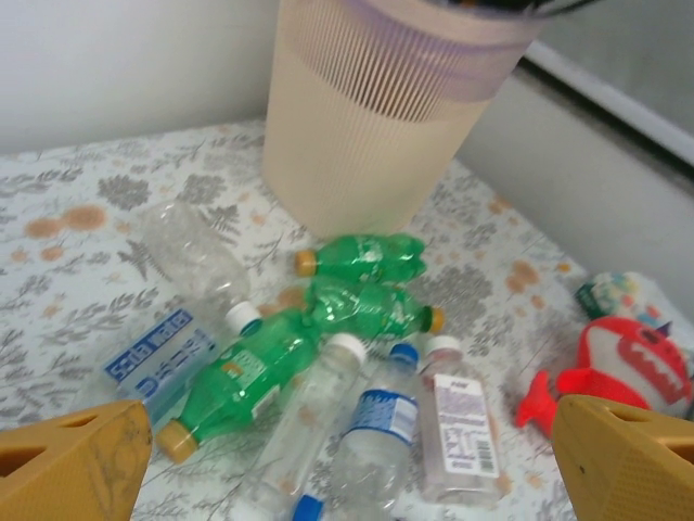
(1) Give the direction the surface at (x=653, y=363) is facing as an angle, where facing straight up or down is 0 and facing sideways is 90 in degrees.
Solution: 13°
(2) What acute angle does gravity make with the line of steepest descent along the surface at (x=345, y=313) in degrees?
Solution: 55°
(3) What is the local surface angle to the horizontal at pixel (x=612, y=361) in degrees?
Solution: 49°
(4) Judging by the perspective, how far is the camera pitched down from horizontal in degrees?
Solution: 45°
